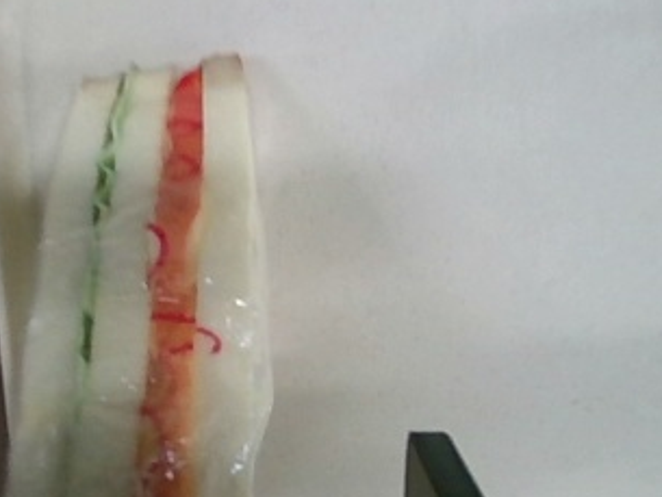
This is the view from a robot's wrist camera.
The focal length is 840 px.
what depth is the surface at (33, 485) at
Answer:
About 16.2 centimeters.
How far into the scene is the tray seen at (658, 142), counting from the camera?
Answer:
About 24.0 centimeters.
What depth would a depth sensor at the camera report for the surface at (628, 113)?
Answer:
About 23.8 centimeters.
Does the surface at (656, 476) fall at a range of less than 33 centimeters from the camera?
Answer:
Yes.
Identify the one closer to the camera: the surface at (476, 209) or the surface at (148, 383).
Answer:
The surface at (148, 383).
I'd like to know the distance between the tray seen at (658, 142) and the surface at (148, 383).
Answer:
About 15.4 centimeters.
